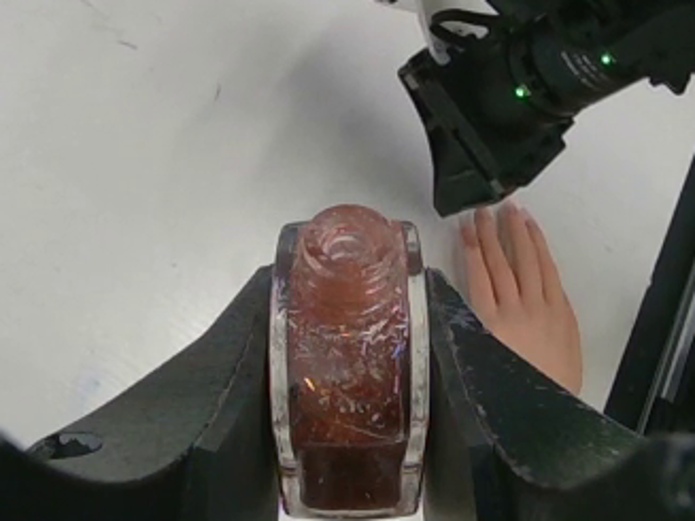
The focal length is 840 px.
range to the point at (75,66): 53.6 cm
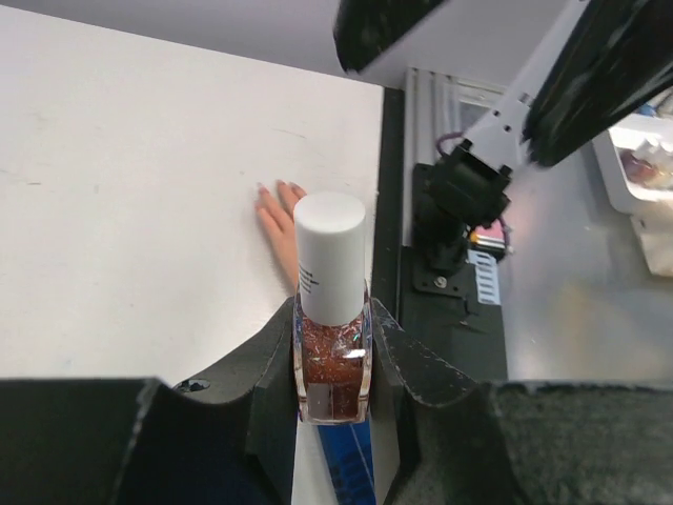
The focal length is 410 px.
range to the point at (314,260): 9.3 cm
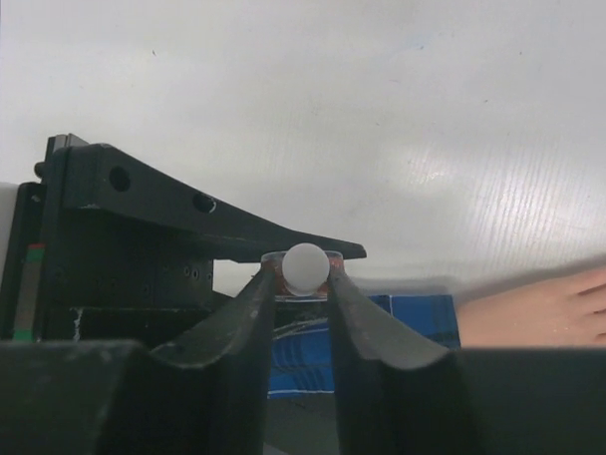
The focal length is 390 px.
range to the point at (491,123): 34.7 cm
